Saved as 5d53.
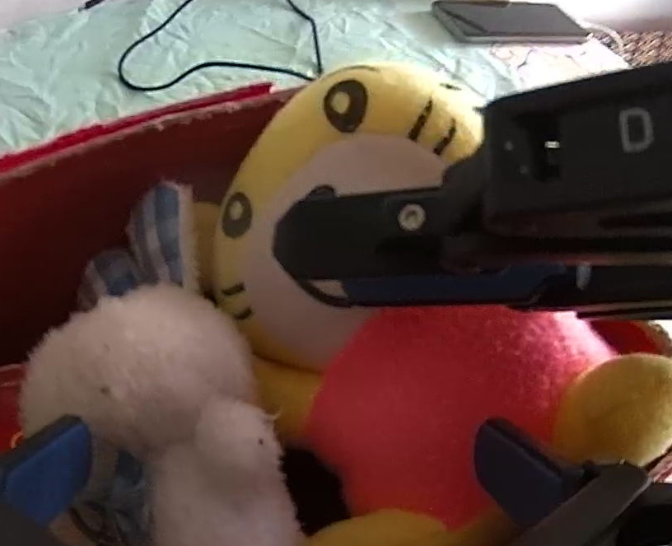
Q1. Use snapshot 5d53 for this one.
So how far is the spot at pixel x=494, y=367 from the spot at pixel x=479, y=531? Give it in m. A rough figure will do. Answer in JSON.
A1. {"result_m": 0.05}

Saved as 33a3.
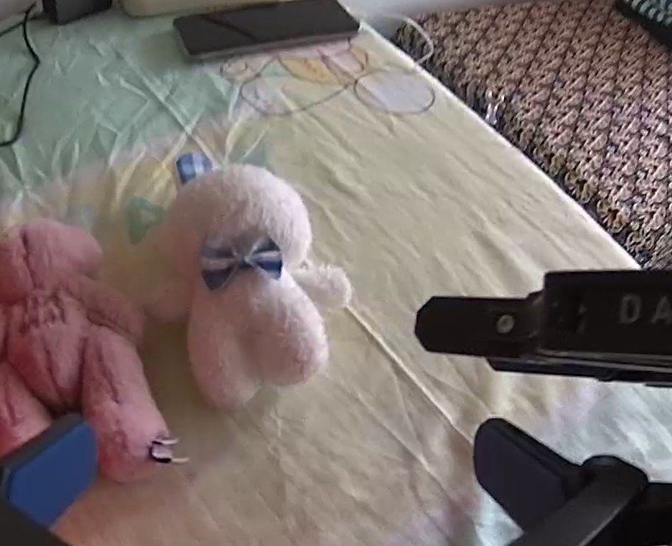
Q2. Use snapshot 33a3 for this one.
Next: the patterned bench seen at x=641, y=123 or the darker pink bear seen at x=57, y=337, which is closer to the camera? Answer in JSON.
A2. {"result": "darker pink bear"}

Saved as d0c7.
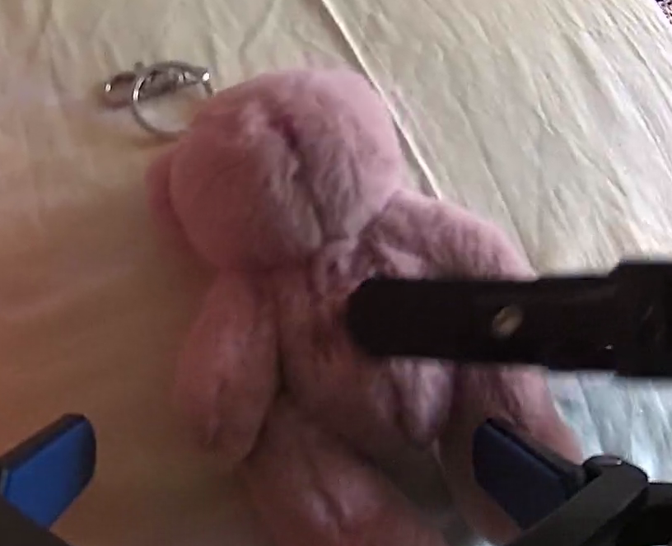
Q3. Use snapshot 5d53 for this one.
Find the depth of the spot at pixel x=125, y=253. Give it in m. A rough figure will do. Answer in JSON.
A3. {"result_m": 0.23}

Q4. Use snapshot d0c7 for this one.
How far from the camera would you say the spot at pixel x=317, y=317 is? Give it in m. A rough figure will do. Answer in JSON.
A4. {"result_m": 0.14}

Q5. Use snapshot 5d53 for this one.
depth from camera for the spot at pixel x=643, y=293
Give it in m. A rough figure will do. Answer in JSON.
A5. {"result_m": 0.14}

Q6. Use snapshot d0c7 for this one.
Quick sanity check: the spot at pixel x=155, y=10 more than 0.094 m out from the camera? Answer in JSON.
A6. {"result": true}

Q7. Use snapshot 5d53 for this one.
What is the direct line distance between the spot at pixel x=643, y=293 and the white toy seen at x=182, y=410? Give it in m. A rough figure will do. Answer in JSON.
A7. {"result_m": 0.12}

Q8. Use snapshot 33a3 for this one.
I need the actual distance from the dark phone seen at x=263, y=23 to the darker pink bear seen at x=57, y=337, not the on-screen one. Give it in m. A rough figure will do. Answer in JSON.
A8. {"result_m": 0.39}

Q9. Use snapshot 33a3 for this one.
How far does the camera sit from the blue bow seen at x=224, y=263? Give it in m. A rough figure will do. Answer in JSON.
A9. {"result_m": 0.30}

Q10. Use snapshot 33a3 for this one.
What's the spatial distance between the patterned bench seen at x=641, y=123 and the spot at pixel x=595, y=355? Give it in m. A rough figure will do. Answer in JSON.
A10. {"result_m": 0.74}

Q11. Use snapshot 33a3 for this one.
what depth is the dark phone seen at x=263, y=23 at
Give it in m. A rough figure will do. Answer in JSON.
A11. {"result_m": 0.54}

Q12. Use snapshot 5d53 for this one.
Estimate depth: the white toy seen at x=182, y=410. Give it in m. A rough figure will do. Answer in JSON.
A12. {"result_m": 0.15}

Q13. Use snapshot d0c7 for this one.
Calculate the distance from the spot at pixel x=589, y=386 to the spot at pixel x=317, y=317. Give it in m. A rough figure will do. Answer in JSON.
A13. {"result_m": 0.11}

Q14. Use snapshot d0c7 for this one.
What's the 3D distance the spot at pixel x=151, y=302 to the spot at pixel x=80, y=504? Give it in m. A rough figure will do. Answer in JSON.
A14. {"result_m": 0.06}

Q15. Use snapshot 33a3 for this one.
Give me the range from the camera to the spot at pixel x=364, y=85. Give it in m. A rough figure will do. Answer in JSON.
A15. {"result_m": 0.50}

